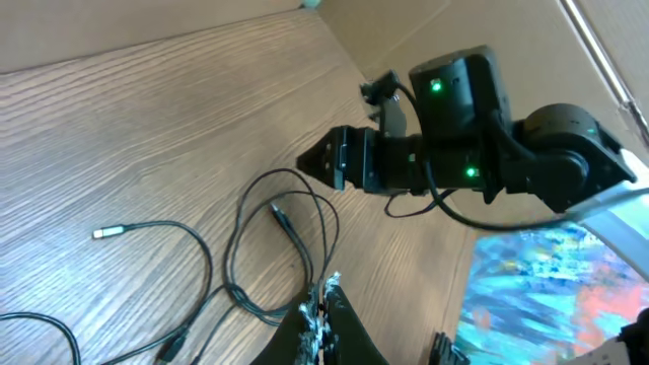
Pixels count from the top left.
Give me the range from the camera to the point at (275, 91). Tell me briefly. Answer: 64.6 centimeters or so.
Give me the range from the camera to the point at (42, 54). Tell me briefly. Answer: 38.1 centimeters or so.
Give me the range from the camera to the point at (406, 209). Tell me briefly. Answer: 78.3 centimeters or so.
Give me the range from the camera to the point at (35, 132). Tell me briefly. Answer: 36.4 centimeters or so.
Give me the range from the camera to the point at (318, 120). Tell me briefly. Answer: 70.0 centimeters or so.
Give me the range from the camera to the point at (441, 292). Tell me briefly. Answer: 75.1 centimeters or so.
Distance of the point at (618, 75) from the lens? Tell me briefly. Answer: 63.8 centimeters from the camera.
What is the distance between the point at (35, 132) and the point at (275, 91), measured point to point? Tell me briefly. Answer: Close to 38.0 centimeters.
